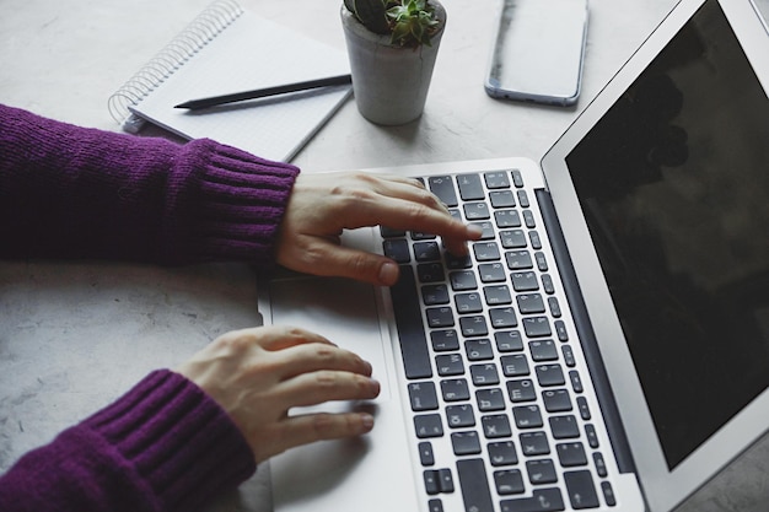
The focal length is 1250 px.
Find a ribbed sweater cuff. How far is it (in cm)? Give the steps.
Pixel: (237, 201)
Endpoints: (226, 146), (249, 260)
Span in the image = √((249 − 226)² + (260 − 146)²) = 116 px
Actual span ≈ 8.9 cm
Distance = focal length × actual span / span in the image = 1250 × 8.9 / 116 = 95.9 cm
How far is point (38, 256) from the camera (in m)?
0.960
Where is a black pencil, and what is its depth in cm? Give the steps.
Pixel: (264, 92)
Endpoints: (175, 107), (351, 79)
Span in the image = √((351 − 175)² + (107 − 79)²) = 178 px
Actual span ≈ 15.0 cm
Distance = focal length × actual span / span in the image = 1250 × 15.0 / 178 = 105.3 cm
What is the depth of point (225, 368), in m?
0.866
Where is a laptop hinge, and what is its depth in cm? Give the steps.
Pixel: (586, 332)
Endpoints: (542, 189), (628, 472)
Span in the image = √((628 − 542)² + (472 − 189)²) = 296 px
Actual span ≈ 21.8 cm
Distance = focal length × actual span / span in the image = 1250 × 21.8 / 296 = 92.1 cm
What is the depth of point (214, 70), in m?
1.090
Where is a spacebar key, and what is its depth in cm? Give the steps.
Pixel: (410, 325)
Endpoints: (401, 265), (419, 377)
Span in the image = √((419 − 401)² + (377 − 265)²) = 113 px
Actual span ≈ 8.4 cm
Distance = focal length × actual span / span in the image = 1250 × 8.4 / 113 = 92.9 cm
